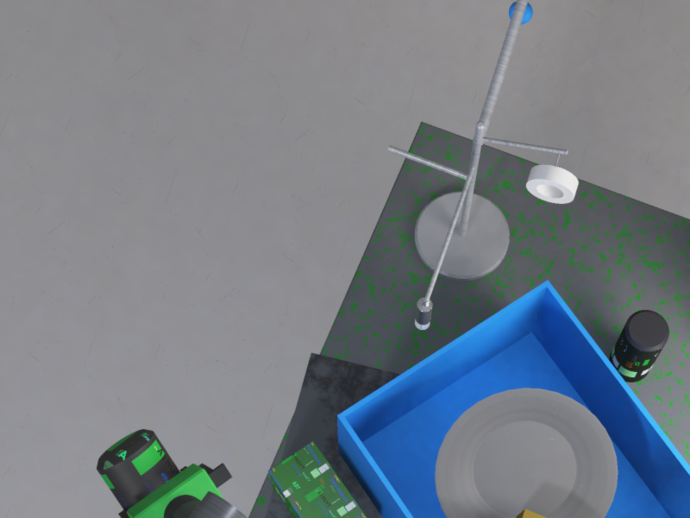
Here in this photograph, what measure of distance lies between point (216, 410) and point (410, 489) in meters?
0.840

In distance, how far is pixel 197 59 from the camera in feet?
9.712

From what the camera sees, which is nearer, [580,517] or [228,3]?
[580,517]

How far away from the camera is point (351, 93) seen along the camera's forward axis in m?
2.931

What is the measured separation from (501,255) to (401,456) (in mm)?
297

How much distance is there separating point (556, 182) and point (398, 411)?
0.362 m

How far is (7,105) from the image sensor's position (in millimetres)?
2926

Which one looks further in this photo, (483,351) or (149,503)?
(483,351)

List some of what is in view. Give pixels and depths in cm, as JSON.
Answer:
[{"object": "battery", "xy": [423, 314], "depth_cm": 181.5}, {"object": "can", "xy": [639, 344], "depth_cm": 185.3}]

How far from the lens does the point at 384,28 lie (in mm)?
2982

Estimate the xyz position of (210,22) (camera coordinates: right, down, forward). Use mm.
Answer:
(-260, -456, 2990)

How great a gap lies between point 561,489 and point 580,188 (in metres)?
0.464

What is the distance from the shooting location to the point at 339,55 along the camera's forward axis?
296.1 centimetres

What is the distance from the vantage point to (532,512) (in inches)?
68.88

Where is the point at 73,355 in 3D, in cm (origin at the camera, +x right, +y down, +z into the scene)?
(-47.9, 17.0, 274.5)

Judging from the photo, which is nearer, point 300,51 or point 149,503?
point 149,503

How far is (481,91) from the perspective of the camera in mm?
2931

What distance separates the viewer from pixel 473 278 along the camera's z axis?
2.019 meters
